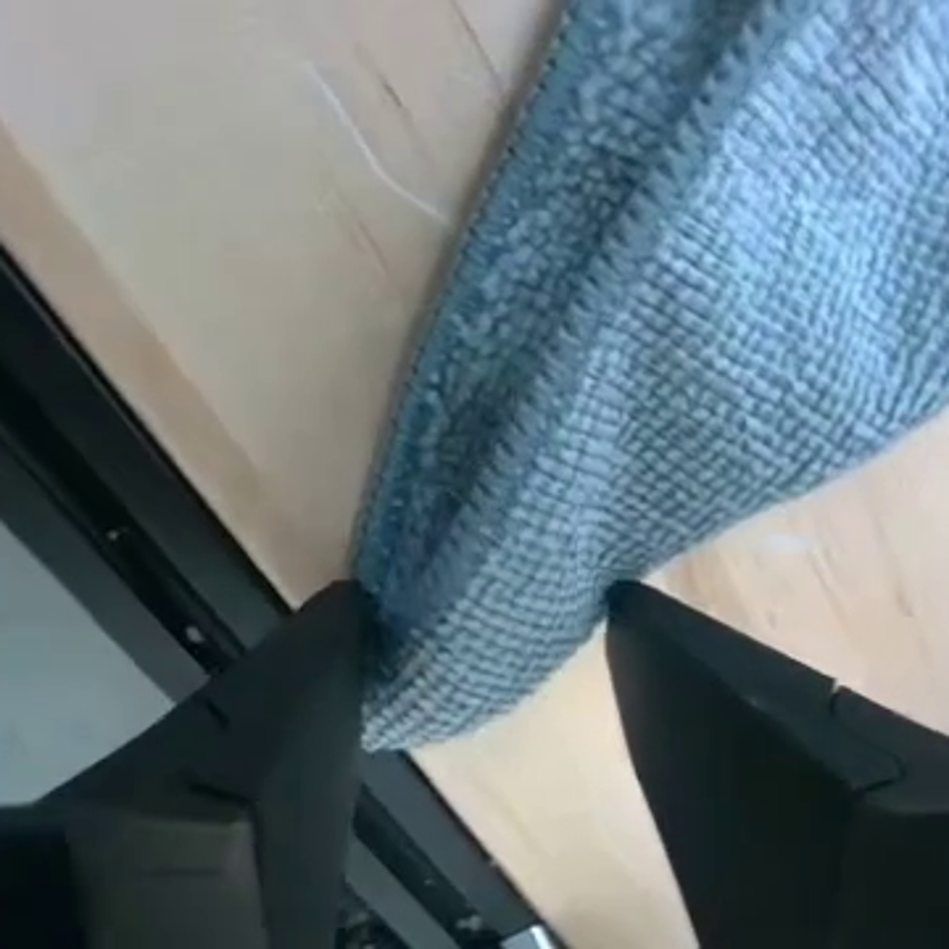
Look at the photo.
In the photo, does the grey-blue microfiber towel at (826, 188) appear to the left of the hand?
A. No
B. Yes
A
